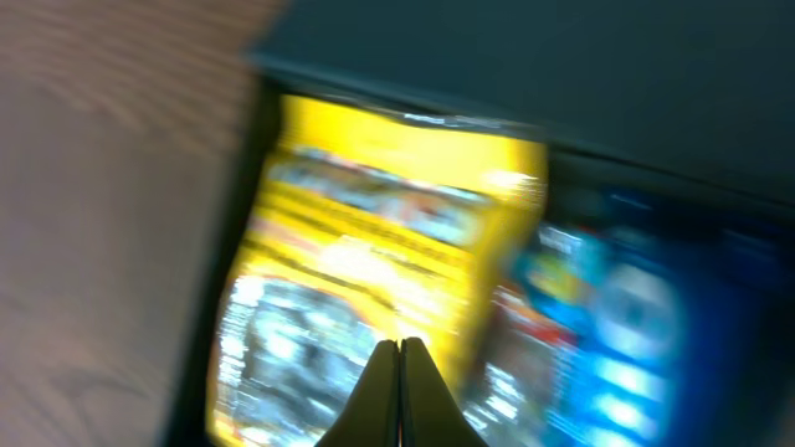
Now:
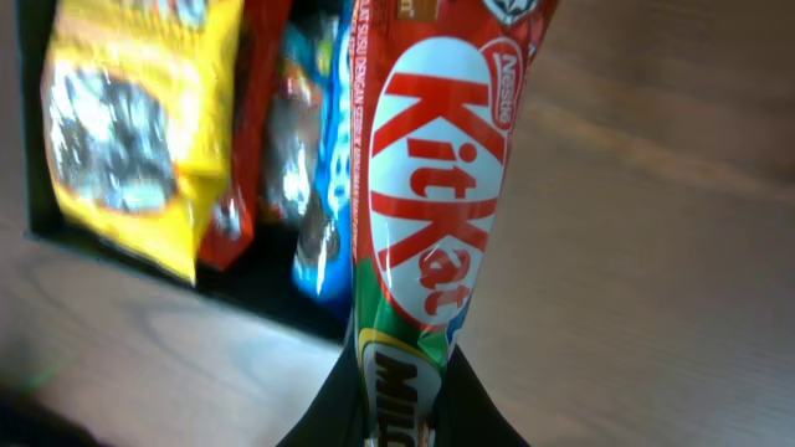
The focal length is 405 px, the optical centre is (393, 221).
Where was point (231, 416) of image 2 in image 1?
out of view
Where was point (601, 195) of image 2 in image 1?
out of view
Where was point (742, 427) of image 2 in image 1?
out of view
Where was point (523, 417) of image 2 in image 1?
out of view
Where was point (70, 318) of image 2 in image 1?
out of view
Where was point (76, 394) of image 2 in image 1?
out of view
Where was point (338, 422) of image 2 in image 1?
on the gripper
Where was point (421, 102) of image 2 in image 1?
moved
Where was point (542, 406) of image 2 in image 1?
out of view
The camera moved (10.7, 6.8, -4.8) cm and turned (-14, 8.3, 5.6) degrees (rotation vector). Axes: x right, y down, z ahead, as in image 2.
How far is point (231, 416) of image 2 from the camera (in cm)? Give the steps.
In image 1: out of view, so can't triangulate
Estimated depth ≈ 34.4 cm
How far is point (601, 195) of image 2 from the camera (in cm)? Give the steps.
In image 1: out of view, so can't triangulate
Estimated depth ≈ 23.3 cm
